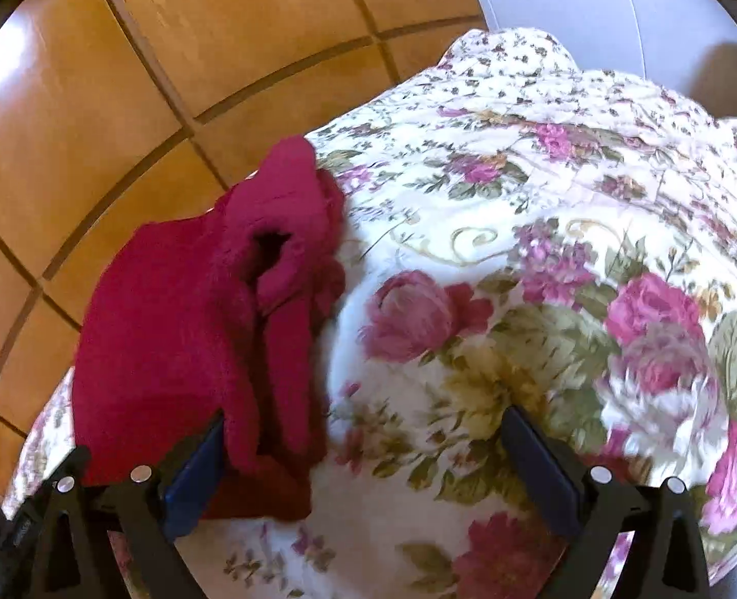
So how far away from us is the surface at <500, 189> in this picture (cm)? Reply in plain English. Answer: Maybe 20.6 cm.
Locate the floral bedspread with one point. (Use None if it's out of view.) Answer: <548, 285>
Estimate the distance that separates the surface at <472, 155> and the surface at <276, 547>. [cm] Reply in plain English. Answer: 31.6 cm or so.
